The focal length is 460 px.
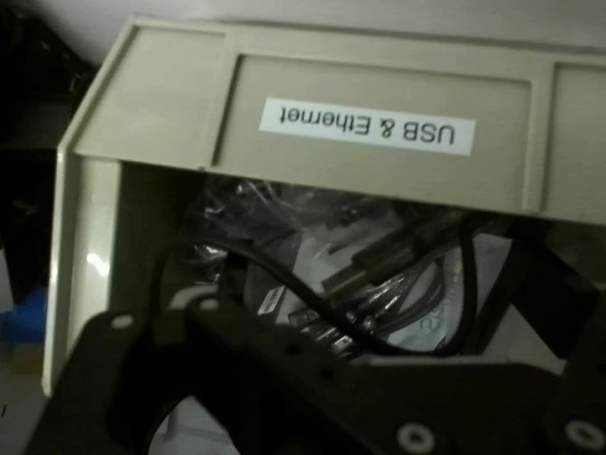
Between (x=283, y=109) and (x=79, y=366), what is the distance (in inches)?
4.52

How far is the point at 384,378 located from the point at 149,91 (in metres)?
0.153

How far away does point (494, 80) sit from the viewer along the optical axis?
6.42 inches

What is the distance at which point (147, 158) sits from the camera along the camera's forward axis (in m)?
0.175

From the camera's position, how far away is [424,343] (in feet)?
0.882

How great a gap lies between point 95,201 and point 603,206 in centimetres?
18.1

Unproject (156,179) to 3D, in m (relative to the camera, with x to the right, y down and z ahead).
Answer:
(-0.068, -0.022, 0.214)

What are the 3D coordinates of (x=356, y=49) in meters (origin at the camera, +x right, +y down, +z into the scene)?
(0.020, -0.067, 0.175)

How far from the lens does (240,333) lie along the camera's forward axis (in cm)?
9.7

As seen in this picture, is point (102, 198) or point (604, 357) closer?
point (604, 357)

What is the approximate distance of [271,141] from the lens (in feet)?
0.556

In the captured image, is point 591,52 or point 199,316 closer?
point 199,316

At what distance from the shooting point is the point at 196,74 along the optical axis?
0.612 ft

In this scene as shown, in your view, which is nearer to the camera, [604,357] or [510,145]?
[604,357]

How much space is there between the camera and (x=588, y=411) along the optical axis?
71mm

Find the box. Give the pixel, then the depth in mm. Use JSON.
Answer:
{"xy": [343, 83], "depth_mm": 173}

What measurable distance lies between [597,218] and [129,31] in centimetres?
19.0

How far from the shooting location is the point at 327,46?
0.179m

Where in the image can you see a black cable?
(336, 315)
